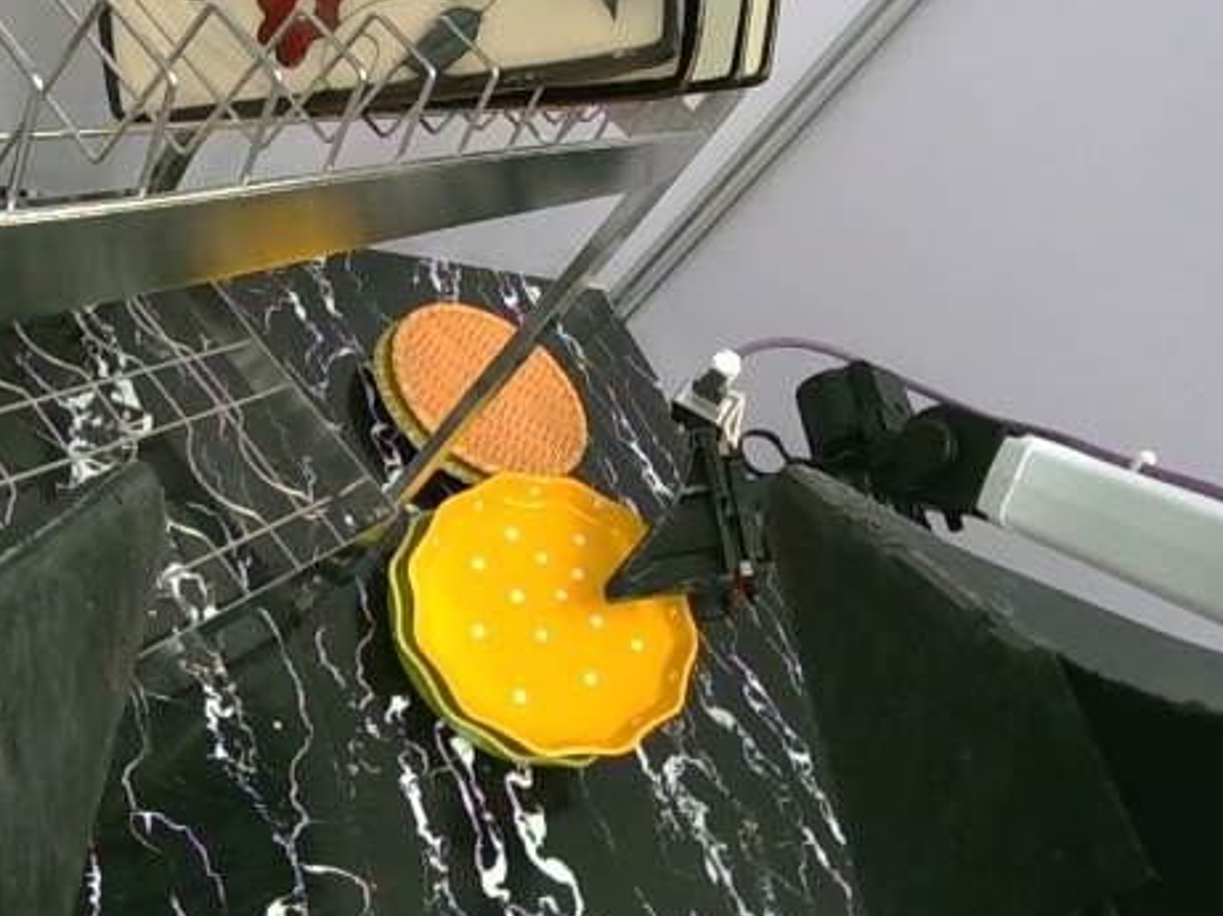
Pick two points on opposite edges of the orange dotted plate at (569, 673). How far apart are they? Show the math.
Actual size ≈ 19.2 cm
Edge pixels: (475, 488), (622, 753)
Size in the image = √((622 - 475)² + (753 - 488)²) = 303 px
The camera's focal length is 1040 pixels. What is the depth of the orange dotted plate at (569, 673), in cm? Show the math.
Distance from the camera = focal length × actual size / size in the image = 1040 × 19.2 / 303 = 65.9 cm
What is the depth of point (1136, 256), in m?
0.78
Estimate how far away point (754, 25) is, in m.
0.34
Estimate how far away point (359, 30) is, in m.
0.32
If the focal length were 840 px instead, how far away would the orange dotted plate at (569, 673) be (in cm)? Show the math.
Distance from the camera = focal length × actual size / size in the image = 840 × 19.2 / 303 = 53.2 cm
